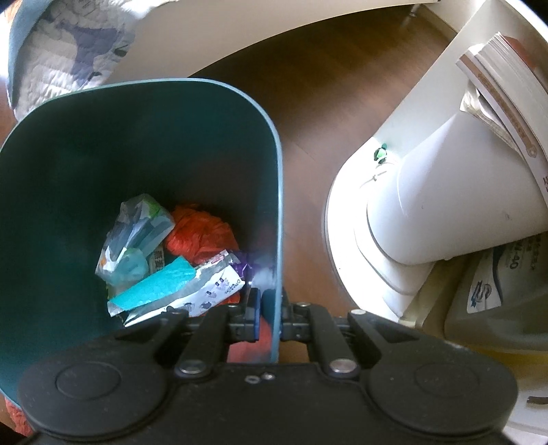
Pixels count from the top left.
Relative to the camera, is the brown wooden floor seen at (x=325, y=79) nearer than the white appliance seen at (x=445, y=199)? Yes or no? no
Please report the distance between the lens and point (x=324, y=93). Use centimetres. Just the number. 40.5
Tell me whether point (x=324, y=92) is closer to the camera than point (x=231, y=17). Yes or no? no
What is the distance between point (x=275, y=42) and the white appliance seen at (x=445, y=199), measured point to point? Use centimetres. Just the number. 45.1
